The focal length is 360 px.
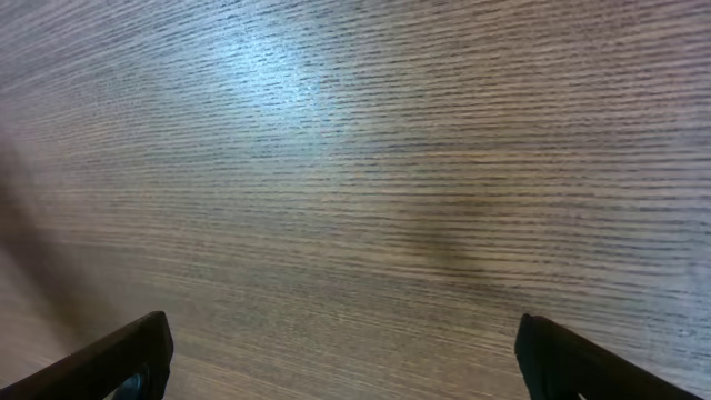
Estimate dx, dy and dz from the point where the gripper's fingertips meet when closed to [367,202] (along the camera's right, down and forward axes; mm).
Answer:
(6, -33, 50)

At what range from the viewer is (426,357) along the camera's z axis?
0.514 ft

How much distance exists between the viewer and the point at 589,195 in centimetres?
11.1

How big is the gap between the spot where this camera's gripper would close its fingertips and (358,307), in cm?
7.0

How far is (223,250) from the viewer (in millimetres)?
189

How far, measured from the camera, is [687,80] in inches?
3.66

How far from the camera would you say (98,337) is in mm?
285

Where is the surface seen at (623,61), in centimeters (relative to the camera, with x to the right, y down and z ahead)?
(7.4, -3.7, 9.7)

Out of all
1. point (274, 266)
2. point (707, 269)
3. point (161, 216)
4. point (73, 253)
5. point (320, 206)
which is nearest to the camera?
point (707, 269)

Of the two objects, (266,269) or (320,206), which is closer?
(320,206)

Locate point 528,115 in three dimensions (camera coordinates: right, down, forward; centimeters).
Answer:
(5.4, -2.6, 11.1)

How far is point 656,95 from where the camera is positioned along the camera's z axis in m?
0.10

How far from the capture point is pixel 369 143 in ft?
0.45

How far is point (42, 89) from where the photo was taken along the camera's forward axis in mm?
210

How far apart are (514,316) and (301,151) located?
0.343ft

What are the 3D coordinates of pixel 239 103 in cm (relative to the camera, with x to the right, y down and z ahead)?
(-4.8, -4.1, 15.5)

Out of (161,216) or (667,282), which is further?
(161,216)

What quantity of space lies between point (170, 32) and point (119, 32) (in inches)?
1.33

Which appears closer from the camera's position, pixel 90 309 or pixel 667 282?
pixel 667 282

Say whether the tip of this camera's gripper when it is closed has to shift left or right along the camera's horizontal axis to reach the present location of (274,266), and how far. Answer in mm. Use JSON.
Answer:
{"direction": "left", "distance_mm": 38}

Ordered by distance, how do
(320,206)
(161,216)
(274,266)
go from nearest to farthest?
(320,206)
(274,266)
(161,216)

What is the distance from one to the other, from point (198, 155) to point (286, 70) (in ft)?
0.22

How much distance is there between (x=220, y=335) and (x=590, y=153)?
0.21 m

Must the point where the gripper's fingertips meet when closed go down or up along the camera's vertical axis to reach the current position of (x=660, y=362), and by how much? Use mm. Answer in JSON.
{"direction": "down", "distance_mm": 19}

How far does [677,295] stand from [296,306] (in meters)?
0.15

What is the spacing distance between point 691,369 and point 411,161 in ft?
0.37

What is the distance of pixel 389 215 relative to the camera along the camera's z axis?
142 millimetres
